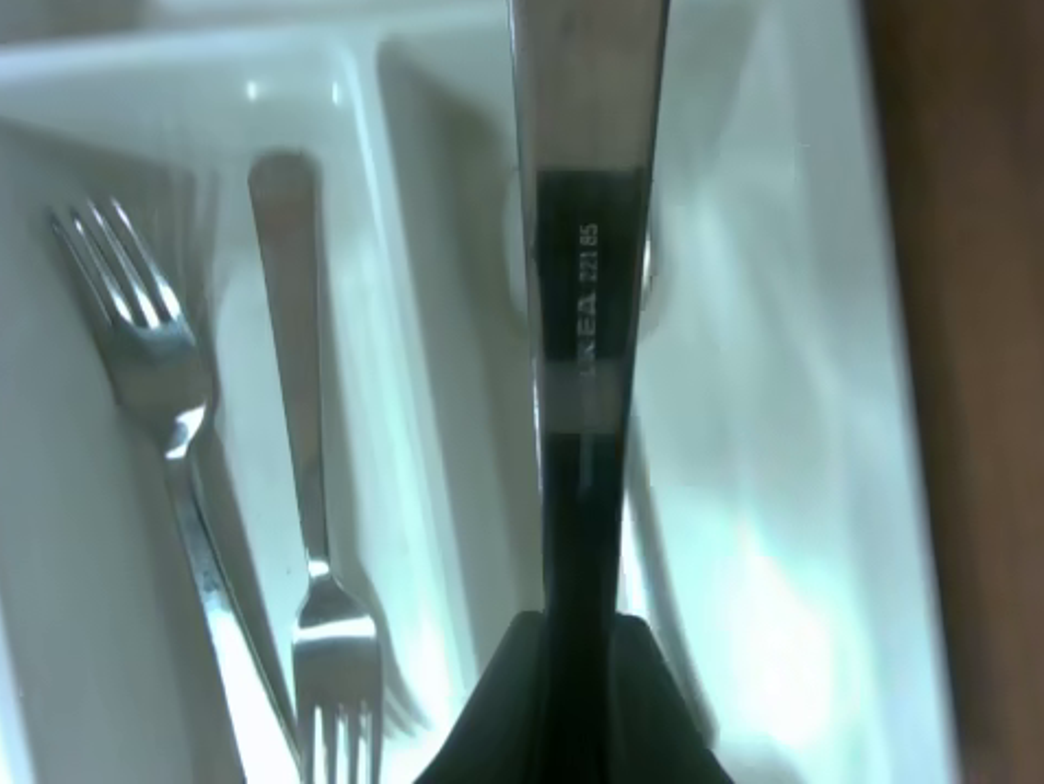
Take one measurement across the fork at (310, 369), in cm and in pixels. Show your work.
Real span ~ 17.0 cm
Endpoints: (292, 155), (341, 722)
Span in pixels = sqrt((341 - 292)**2 + (722 - 155)**2) = 569 px
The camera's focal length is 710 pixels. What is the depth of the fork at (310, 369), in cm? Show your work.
Depth = focal length * real span / span in pixels = 710 * 17.0 / 569 = 21.2 cm
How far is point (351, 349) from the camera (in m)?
0.213
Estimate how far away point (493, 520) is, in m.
0.214
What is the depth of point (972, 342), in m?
0.234
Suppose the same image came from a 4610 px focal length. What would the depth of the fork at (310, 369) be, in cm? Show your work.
Depth = focal length * real span / span in pixels = 4610 * 17.0 / 569 = 137.7 cm
